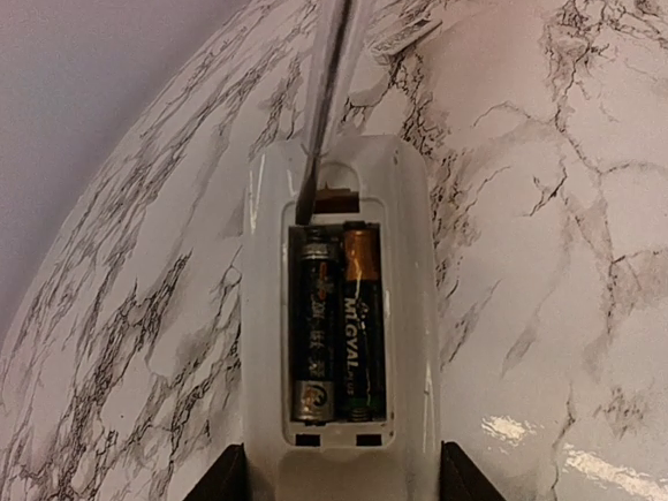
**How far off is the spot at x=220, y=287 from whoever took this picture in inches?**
8.0

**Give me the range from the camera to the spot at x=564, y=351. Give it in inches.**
4.3

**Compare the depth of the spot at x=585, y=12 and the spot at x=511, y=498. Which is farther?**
spot at x=585, y=12

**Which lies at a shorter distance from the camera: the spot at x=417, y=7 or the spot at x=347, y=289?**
spot at x=347, y=289

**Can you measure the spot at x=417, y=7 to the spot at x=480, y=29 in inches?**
3.0

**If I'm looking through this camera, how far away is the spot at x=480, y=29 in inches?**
8.5

